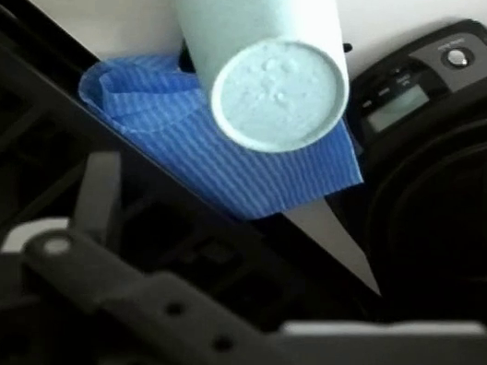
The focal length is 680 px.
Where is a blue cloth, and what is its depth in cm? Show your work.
Position in the image: (146, 98)
Endpoints: (80, 88), (340, 188)
Apparent span = √((340 - 80)² + (188 - 88)²) = 279 px
True span ≈ 18.2 cm
Distance = focal length · true span / apparent span = 680 · 18.2 / 279 = 44.4 cm
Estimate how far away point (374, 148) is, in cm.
41.9
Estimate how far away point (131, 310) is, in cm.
9.2
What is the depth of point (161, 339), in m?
0.09
